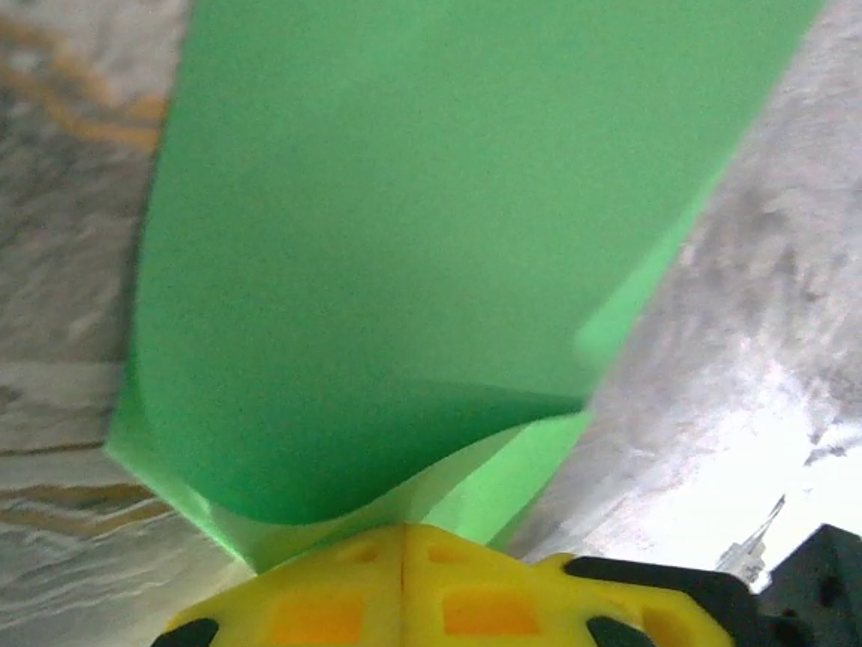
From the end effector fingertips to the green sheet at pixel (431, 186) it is 5.8 centimeters.
